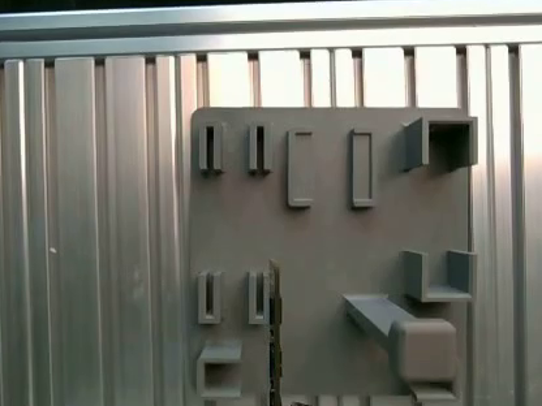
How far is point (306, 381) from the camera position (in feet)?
1.276

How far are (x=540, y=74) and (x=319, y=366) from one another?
10.99 inches

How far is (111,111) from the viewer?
0.395 meters

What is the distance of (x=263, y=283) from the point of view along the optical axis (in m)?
0.370

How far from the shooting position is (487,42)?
408 millimetres

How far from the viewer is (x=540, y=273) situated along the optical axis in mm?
401

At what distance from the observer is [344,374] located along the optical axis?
39.0 centimetres

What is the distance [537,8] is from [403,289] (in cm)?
23.8

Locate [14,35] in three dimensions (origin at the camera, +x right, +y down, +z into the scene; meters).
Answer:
(-0.200, -0.131, 0.396)

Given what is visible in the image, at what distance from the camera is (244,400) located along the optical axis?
0.389 meters

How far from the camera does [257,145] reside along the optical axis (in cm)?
38.1

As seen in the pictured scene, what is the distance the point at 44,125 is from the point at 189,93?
11.5 cm

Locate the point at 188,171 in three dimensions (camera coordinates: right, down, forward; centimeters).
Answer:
(-6.3, -2.4, 39.4)

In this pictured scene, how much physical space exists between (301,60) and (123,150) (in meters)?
0.154

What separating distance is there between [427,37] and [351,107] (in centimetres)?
8.2

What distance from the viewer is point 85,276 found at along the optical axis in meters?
0.389

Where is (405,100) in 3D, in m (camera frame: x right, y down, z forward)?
(0.103, -0.078, 0.405)

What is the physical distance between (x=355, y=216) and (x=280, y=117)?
93 mm
